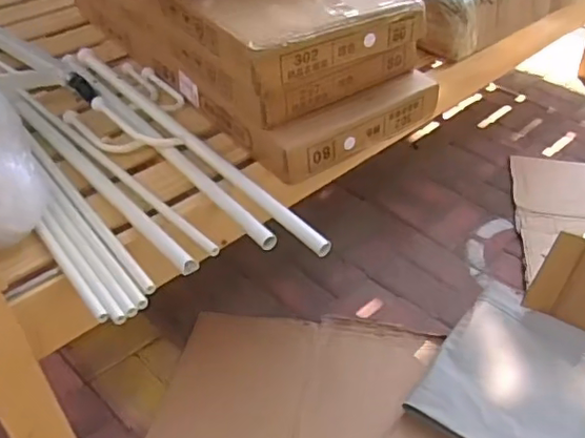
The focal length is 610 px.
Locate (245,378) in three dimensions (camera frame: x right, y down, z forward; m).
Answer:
(-0.084, 0.311, 1.226)

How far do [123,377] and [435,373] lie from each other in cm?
65.2

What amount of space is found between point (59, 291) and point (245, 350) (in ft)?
1.43

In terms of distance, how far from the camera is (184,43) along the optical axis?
3.838 ft

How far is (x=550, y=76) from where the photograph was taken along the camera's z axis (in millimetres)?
2232

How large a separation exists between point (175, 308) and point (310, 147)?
1.859 ft

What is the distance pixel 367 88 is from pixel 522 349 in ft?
2.01

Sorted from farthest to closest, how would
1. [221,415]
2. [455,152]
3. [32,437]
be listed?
1. [455,152]
2. [221,415]
3. [32,437]

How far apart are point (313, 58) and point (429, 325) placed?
0.66 meters

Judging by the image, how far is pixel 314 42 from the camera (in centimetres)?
99.8

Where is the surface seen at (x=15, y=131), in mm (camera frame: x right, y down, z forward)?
(-458, -149, 1103)

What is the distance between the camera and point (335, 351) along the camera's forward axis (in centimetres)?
128.8

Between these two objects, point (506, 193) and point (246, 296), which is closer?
point (246, 296)

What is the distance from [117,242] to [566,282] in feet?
2.91

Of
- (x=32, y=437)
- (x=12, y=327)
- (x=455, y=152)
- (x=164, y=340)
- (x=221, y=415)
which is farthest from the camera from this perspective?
(x=455, y=152)

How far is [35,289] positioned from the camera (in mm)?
934

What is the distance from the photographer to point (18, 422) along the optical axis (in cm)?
98.9

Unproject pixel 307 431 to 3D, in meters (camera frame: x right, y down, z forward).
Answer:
(0.034, 0.393, 1.152)

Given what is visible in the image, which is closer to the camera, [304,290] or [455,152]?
[304,290]

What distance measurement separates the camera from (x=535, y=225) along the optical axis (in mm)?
1543

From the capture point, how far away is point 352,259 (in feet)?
5.14

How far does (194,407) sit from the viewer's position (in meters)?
1.19

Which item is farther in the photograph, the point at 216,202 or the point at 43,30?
the point at 43,30
